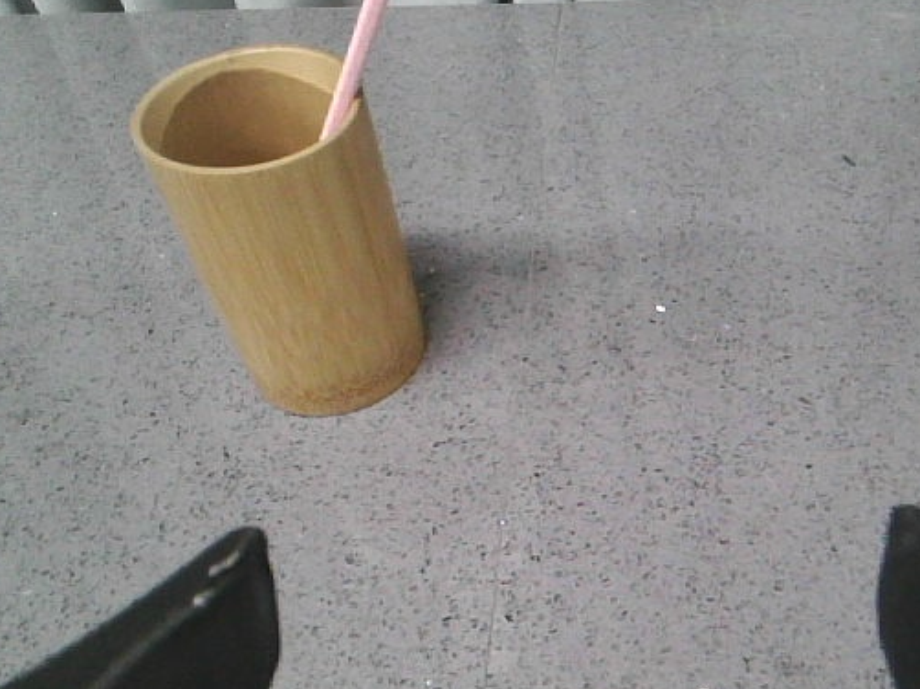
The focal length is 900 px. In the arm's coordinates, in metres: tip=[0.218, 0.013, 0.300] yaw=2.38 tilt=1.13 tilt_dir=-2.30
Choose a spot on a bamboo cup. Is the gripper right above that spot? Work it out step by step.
Bamboo cup: at (286, 220)
Going straight down, the gripper lands: below the image
Error right in the image ≈ -0.107 m
Error up in the image ≈ 0.183 m
Image right, in the arm's axes = (cos(yaw), sin(yaw)) = (cos(2.38), sin(2.38)) = (-0.724, 0.690)
Image up, in the arm's axes = (-sin(yaw), cos(yaw)) = (-0.690, -0.724)
Move = error right × image right + error up × image up = -0.107 × (-0.724, 0.690) + 0.183 × (-0.690, -0.724) = (-0.049, -0.206) m
Goal = tip + move = (0.218, 0.013) + (-0.049, -0.206) = (0.169, -0.193) m
Length of the move = √((-0.049)² + (-0.206)²) = 0.212 m
Lined up (within 0.02 m)? 0.212 ≥ 0.02, so no
